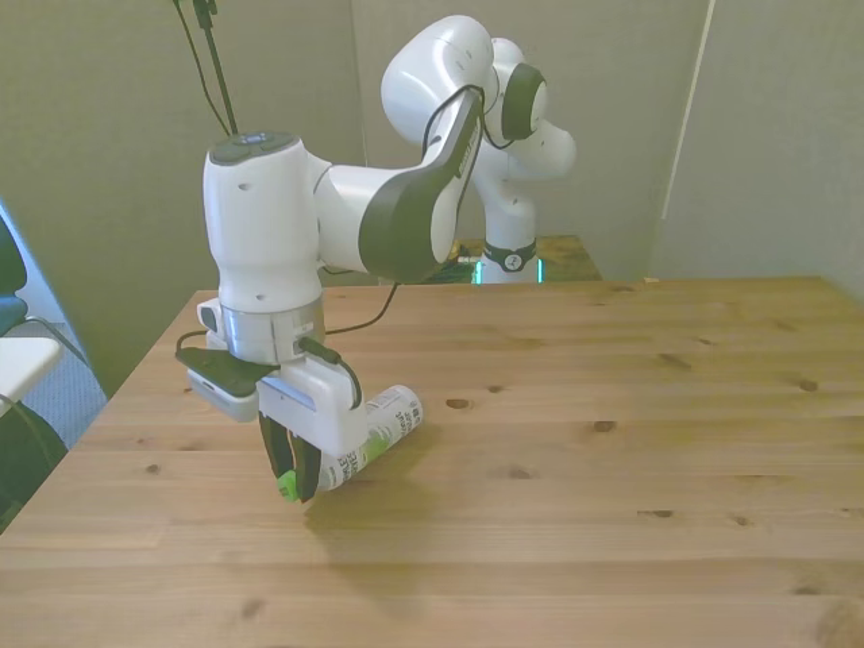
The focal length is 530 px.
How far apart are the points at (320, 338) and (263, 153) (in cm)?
16.6
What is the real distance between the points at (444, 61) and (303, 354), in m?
0.37
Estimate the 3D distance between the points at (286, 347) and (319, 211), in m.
0.12
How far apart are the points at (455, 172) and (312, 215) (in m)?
0.15
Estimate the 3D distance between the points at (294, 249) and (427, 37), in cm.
34.6
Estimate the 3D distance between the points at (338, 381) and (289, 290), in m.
0.08
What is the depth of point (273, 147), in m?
0.40
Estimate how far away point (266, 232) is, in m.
0.41
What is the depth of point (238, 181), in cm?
39.2
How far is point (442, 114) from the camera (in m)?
0.54
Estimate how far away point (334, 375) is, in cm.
43.9
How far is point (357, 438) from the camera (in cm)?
46.5
